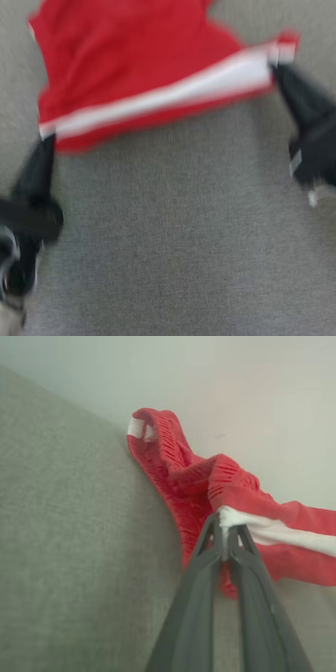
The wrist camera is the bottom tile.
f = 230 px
In camera coordinates, the grey worktop at (33, 522) has a depth of 4.9 in.
From the viewpoint of this photo, point (39, 419) is 7.3 in away.
From the grey worktop at (33, 522) to point (29, 420) it is 3.5 in.
Measured from the camera, point (75, 465) is 6.7 in away.
Of point (160, 512) and point (0, 627), the one with the larger depth is point (160, 512).
The direct distance between point (136, 544) and point (39, 419) works out to 4.7 in.
Seen from the camera, point (87, 648) lies at a depth of 3.9 in.
